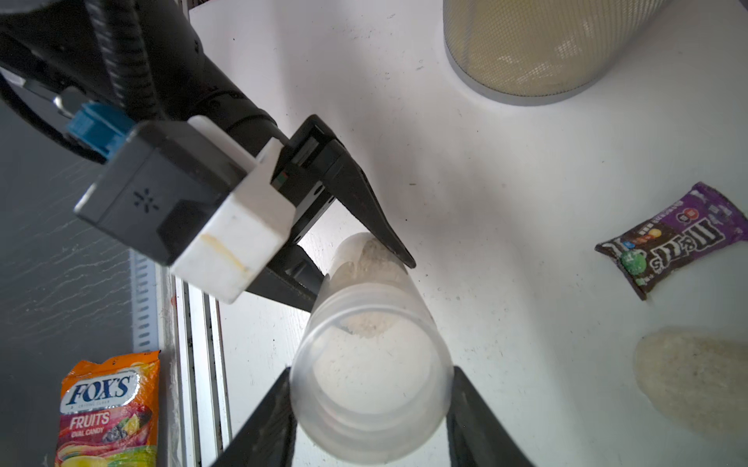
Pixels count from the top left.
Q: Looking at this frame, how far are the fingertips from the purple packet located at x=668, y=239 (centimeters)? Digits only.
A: 32.4
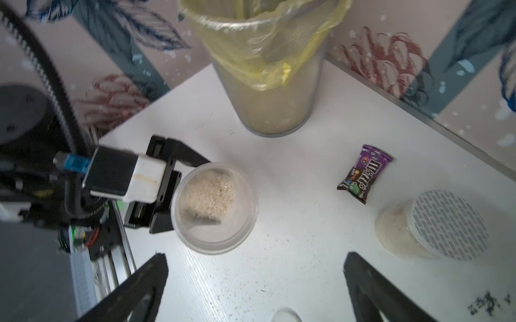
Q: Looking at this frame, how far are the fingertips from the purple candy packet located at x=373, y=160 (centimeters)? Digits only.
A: 38.8
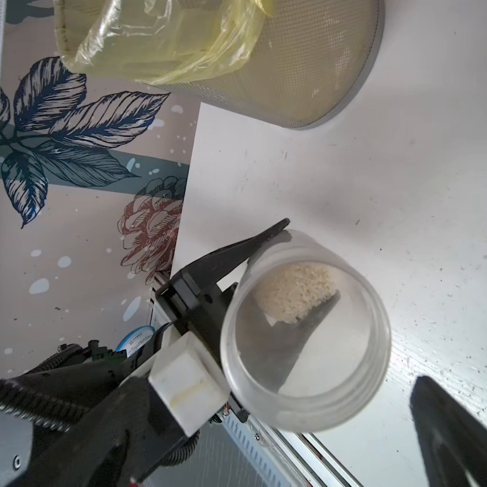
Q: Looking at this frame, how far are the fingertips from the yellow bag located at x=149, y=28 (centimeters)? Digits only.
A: 21.3
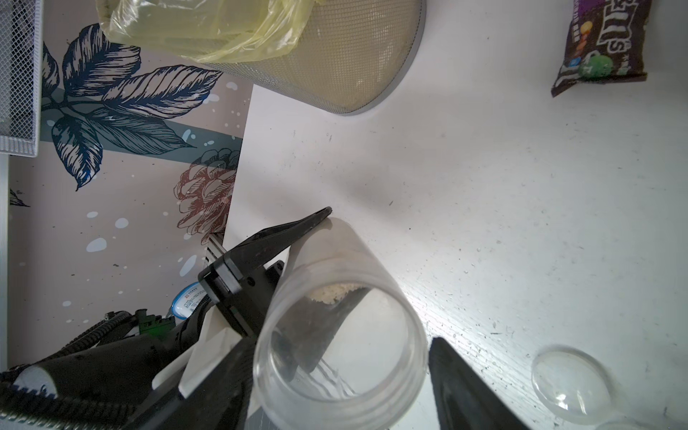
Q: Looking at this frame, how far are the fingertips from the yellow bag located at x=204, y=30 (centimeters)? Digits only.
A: 20.9
